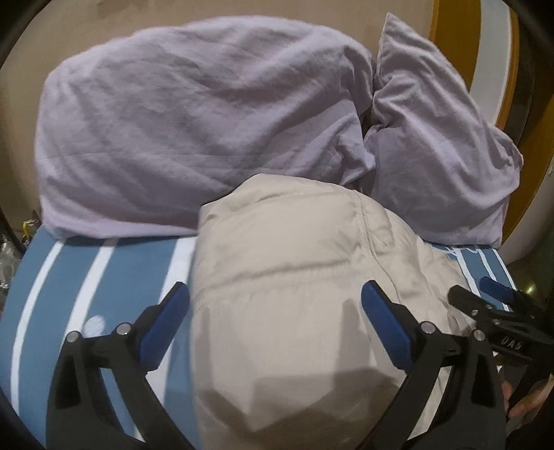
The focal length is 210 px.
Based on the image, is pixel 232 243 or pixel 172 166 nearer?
pixel 232 243

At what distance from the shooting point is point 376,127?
0.963 ft

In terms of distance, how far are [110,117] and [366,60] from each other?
14.30 inches

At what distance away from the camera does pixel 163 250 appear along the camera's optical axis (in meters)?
0.269

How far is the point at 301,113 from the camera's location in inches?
9.24

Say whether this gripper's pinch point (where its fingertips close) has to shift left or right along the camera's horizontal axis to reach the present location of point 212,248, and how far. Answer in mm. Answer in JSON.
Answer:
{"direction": "left", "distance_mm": 50}

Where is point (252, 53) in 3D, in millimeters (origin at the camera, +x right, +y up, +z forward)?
(-28, 200, 186)

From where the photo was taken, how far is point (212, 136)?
0.717ft

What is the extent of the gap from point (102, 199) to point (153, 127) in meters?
0.133

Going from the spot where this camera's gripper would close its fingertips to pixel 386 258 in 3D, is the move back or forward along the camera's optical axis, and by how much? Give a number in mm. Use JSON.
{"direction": "forward", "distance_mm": 26}

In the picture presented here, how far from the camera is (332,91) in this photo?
0.777 ft

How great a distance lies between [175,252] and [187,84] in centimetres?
21.7

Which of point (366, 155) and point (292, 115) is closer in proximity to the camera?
point (292, 115)

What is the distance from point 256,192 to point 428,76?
0.331m

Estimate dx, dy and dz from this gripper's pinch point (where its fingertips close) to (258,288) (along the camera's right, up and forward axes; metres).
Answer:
(-0.011, -0.005, 0.001)

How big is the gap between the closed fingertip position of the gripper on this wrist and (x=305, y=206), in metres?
0.065

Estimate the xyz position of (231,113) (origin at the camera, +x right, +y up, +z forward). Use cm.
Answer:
(-5.1, 12.8, 21.4)

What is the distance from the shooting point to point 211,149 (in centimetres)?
22.5

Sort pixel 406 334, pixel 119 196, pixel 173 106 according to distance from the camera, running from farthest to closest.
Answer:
1. pixel 119 196
2. pixel 173 106
3. pixel 406 334

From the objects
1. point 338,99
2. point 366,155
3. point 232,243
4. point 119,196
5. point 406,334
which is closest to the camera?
point 406,334

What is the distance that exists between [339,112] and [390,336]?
0.286 meters

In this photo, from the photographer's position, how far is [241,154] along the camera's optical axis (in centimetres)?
23.2

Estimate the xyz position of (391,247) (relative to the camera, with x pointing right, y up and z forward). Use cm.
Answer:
(9.8, -1.8, 16.2)

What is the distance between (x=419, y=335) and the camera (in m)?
0.062

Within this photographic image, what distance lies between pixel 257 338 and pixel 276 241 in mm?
67

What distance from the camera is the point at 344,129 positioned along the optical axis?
269 mm

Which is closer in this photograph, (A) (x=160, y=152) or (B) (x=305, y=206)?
(B) (x=305, y=206)
